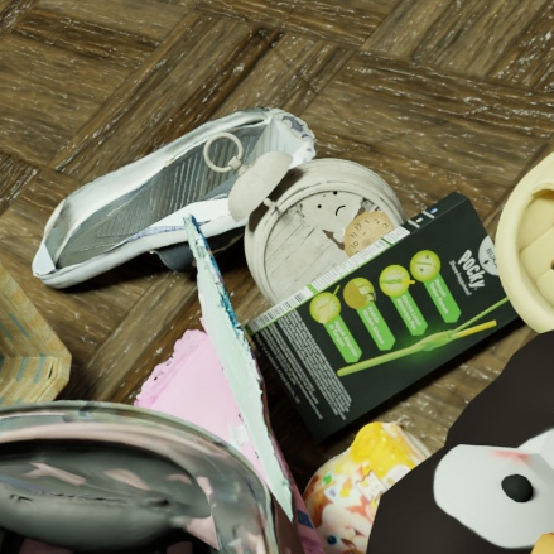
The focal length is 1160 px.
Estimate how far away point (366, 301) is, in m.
0.676
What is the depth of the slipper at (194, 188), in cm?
84.0
